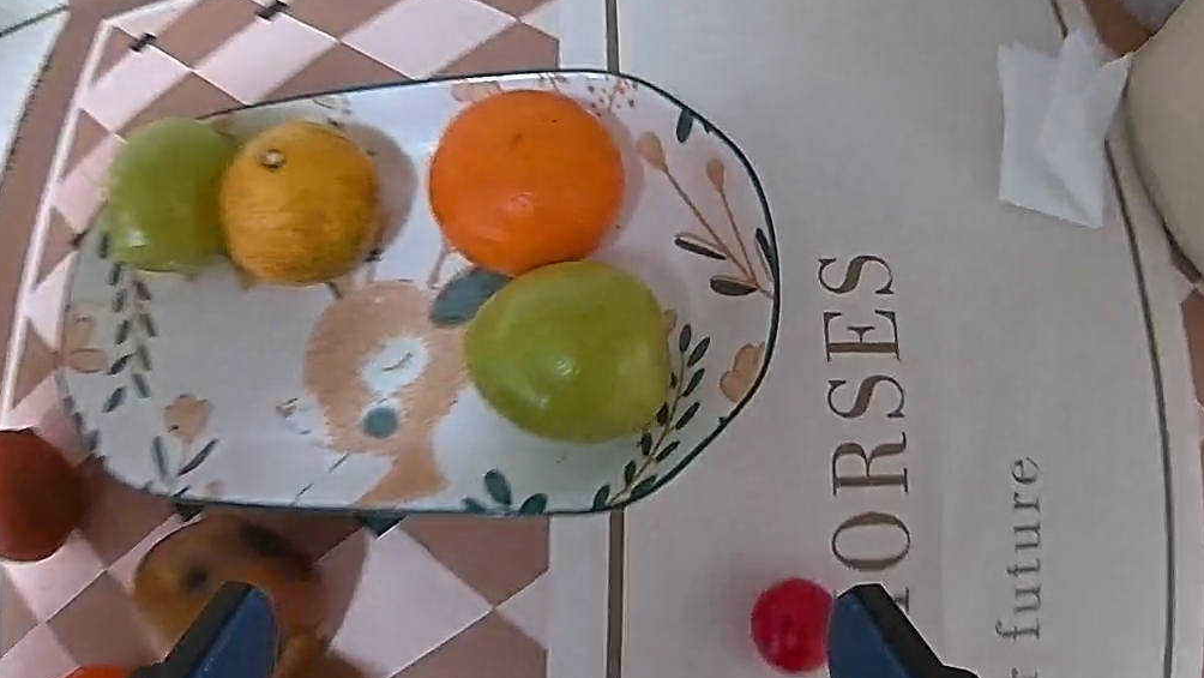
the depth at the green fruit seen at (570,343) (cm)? 20.4
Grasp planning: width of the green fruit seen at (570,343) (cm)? 5.8
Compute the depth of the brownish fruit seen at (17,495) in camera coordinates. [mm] 232
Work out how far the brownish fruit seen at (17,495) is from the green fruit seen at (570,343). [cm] 22.1
